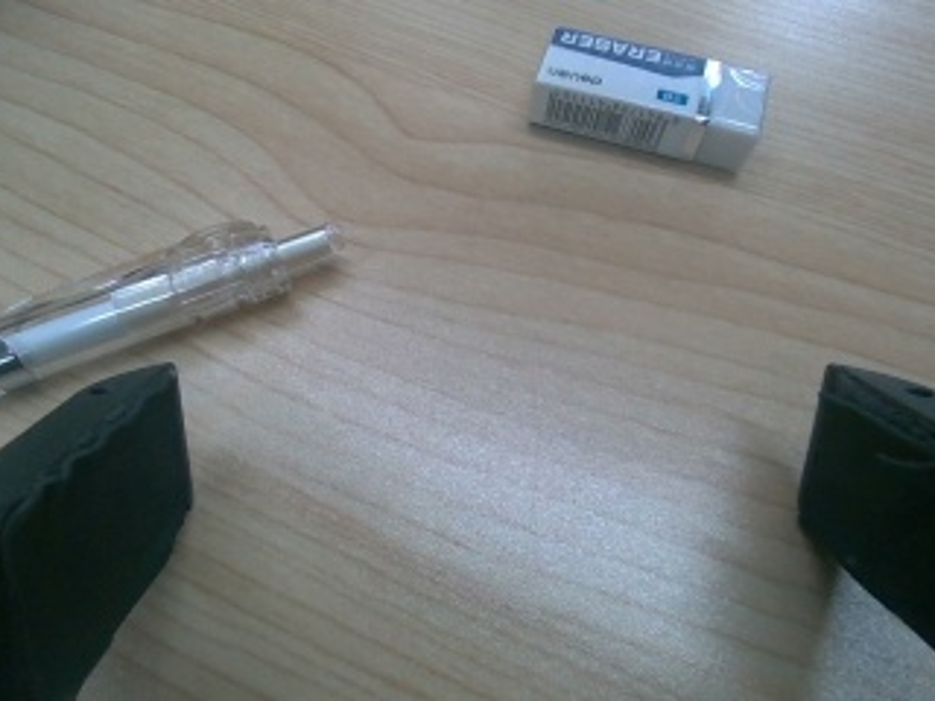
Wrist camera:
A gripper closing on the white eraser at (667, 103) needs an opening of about 1.9 centimeters.
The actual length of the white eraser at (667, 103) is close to 4.3 centimeters.
